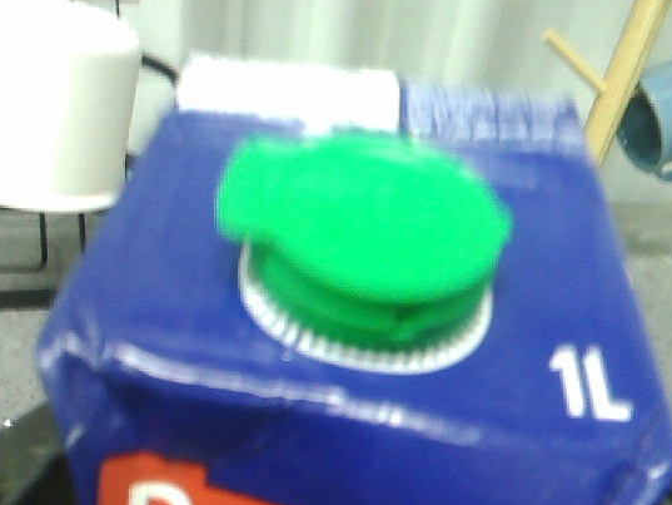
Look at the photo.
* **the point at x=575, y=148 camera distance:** 0.090 m.
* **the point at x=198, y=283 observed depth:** 0.066 m.
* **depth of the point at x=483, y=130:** 0.091 m.
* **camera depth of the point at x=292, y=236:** 0.062 m.
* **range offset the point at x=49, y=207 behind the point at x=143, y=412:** 0.241 m.
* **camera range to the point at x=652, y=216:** 0.633 m.
